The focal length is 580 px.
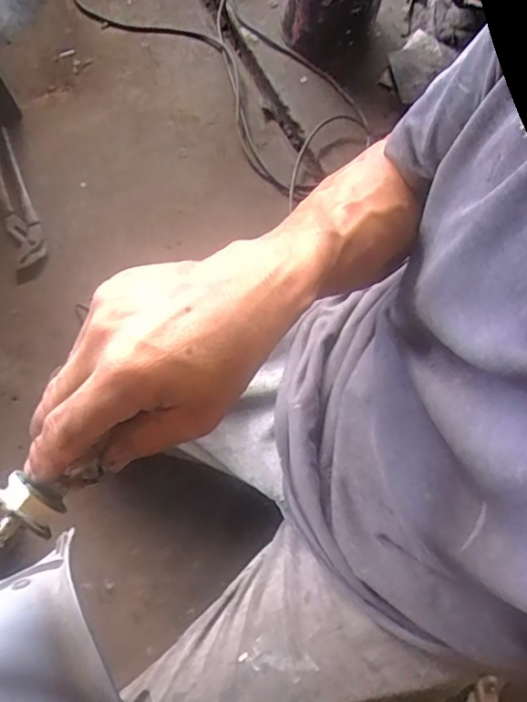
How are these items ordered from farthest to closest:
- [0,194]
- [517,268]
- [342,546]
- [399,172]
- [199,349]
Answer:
[0,194], [342,546], [399,172], [517,268], [199,349]

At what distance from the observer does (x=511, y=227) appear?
276mm

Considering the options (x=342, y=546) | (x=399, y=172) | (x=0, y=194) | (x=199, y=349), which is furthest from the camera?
(x=0, y=194)

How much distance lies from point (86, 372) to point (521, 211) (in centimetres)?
21.3

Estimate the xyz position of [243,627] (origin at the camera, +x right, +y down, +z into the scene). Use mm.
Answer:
(-16, 232, 493)

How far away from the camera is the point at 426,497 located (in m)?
0.375

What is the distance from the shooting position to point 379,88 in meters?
0.899

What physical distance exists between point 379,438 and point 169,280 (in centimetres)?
22.4

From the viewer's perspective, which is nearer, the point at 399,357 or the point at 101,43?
the point at 399,357

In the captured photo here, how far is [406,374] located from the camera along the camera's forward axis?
39.7cm

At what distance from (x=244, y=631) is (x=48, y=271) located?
1.829ft

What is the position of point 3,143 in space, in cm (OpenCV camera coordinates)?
(-39.8, -31.8, 86.6)

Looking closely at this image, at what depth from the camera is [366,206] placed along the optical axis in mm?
358

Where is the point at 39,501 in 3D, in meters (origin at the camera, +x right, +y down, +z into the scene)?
(-0.105, 0.070, 0.272)

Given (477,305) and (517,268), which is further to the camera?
(477,305)

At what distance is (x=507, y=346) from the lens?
280 millimetres

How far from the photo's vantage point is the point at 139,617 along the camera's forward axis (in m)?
0.690

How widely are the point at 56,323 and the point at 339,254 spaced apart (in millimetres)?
567

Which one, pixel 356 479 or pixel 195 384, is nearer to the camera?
pixel 195 384

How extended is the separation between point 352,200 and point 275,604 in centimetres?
34.0

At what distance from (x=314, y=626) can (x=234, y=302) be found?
0.325m

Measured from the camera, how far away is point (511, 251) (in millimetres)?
280

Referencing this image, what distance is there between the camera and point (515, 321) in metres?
0.278
